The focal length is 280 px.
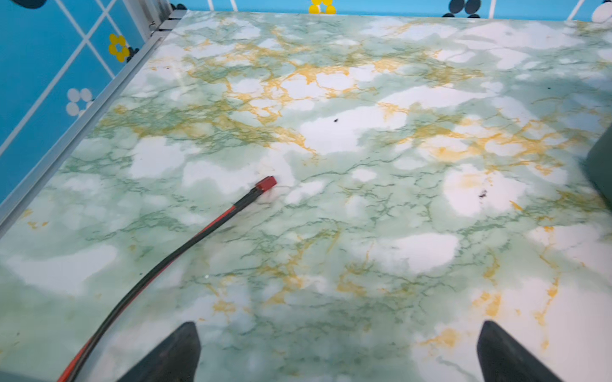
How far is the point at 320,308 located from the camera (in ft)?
0.538

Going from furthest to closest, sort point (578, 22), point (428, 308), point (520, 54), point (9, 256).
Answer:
point (578, 22) > point (520, 54) > point (9, 256) > point (428, 308)

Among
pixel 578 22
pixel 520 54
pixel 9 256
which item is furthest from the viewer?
pixel 578 22

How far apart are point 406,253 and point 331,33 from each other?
262mm

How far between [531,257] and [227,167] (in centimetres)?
21.5

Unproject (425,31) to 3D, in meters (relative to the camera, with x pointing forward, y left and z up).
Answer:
(0.312, -0.141, 0.176)

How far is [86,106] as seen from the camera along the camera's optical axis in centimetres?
35.8

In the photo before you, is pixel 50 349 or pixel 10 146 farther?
pixel 10 146

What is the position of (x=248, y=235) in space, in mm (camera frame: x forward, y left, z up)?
(193, 36, -26)

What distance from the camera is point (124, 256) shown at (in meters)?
0.195

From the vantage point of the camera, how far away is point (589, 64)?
256 mm

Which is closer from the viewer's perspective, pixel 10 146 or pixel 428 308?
pixel 428 308

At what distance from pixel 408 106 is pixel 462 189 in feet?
0.294

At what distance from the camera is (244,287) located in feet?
0.576

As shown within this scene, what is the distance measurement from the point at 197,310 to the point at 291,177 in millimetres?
99

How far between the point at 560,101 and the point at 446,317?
222 mm

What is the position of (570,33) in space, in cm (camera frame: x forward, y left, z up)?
(28.9, -30.8, 17.2)

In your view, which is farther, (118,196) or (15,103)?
(15,103)

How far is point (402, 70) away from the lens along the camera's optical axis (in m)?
0.275

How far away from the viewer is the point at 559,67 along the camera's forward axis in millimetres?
257

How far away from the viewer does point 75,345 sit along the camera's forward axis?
0.557ft

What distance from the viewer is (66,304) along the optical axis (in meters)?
0.183

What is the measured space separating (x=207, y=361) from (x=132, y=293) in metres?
0.052
